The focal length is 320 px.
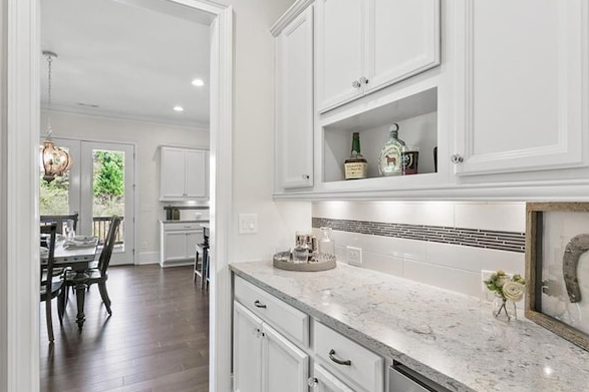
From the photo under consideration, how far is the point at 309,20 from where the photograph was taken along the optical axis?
1773 mm

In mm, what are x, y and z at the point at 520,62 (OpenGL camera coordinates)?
(610, 361, -879)

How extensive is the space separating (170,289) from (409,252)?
3.75 metres

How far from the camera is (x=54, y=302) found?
12.5 feet

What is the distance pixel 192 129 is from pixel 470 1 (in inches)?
244

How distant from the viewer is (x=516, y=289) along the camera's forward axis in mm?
1026

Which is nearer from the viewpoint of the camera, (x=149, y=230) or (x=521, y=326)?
(x=521, y=326)

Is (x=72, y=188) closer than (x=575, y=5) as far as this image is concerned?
No

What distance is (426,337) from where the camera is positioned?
924mm

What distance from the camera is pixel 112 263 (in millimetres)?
5731

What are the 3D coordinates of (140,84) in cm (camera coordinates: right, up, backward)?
(-214, 155, -437)

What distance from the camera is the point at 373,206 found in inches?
70.7

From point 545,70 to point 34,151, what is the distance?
76.2 inches

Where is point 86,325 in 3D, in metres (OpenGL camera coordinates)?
(-2.08, -1.30, -3.08)

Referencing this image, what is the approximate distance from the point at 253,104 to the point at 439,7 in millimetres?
1220

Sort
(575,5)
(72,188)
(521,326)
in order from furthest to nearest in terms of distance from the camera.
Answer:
(72,188) > (521,326) > (575,5)

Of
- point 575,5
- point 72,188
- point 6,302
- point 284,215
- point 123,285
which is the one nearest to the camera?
point 575,5

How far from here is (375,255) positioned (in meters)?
1.77

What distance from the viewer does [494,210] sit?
125 centimetres

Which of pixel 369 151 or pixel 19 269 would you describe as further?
pixel 369 151

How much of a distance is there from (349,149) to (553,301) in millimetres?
1143

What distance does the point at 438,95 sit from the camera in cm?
111

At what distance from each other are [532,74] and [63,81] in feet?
17.2
